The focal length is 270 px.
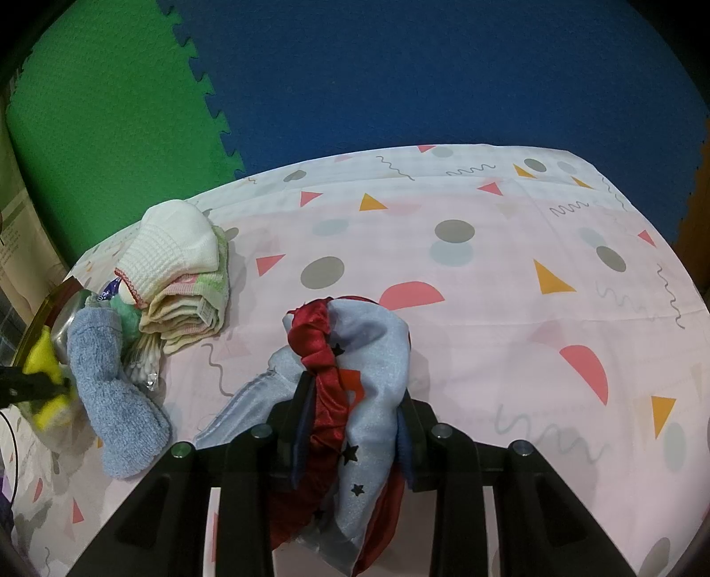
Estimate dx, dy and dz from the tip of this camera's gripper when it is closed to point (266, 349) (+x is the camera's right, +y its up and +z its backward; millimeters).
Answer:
(-50, 12, -25)

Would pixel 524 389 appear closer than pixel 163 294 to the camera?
Yes

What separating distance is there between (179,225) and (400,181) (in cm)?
21.1

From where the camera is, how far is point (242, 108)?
0.977 ft

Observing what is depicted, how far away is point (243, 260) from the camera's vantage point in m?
0.221

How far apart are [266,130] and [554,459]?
0.460 m

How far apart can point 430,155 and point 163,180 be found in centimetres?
46.1

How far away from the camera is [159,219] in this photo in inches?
6.66

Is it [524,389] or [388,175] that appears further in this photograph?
[388,175]

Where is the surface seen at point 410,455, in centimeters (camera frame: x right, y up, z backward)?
(1.8, -4.4, -7.0)

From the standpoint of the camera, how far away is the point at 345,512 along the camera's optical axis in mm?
75

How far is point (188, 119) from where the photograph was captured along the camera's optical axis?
303 mm

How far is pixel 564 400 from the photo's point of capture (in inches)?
3.72

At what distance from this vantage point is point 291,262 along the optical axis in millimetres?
202

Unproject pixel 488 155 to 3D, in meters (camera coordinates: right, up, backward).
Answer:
(0.176, 0.192, -0.273)

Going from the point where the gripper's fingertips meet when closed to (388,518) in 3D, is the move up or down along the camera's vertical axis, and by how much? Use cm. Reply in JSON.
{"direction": "down", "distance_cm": 4.5}

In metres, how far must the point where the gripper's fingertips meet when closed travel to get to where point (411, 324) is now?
0.045

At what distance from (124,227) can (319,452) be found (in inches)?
26.78

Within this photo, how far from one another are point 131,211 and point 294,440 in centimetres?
63.7

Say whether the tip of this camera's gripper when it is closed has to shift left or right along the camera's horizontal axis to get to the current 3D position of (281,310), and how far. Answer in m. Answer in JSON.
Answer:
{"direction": "left", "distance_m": 0.045}

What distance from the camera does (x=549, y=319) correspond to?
0.407ft

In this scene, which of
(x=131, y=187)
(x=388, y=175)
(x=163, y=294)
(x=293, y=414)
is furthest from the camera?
(x=131, y=187)

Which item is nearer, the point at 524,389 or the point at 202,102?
the point at 524,389

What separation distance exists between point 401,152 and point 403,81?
0.103m

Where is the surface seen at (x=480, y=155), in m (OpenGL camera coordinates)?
(0.165, 0.191, -0.275)

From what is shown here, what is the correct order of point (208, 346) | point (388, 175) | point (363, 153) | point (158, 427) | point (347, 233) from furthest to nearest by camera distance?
point (363, 153)
point (388, 175)
point (347, 233)
point (208, 346)
point (158, 427)

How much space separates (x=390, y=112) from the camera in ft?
0.957
